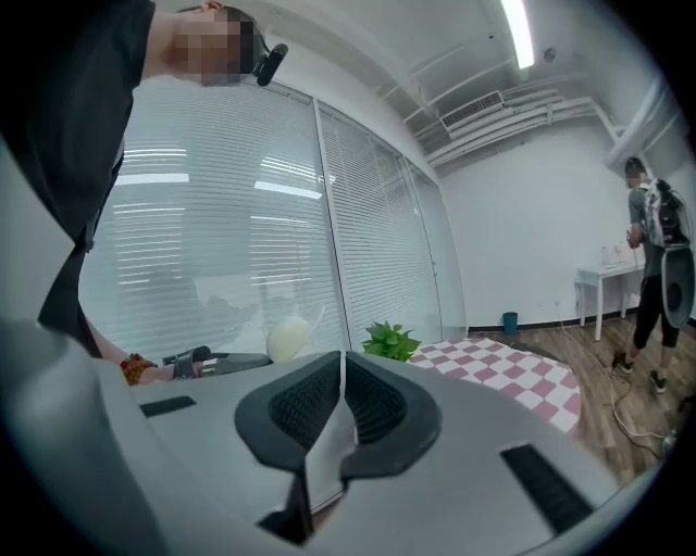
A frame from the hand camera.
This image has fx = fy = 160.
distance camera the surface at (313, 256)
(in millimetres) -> 643 millimetres
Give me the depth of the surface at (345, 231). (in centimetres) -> 77.1 centimetres
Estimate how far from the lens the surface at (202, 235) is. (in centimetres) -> 40.0 centimetres
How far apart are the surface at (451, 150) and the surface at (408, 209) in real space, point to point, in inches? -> 67.3 inches
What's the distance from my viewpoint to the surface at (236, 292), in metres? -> 0.448 metres
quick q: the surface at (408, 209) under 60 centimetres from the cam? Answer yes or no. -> no
